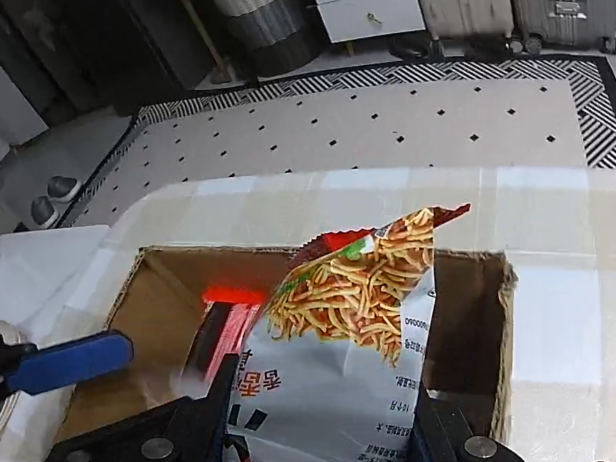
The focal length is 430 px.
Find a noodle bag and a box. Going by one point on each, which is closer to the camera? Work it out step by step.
Noodle bag: at (333, 353), depth ≈ 9.7 cm
Box: at (158, 309), depth ≈ 24.6 cm
Comparison: 9.7 < 24.6
Closer to the camera: noodle bag
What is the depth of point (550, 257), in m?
0.263
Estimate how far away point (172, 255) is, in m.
0.232
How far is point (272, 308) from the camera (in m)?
0.106
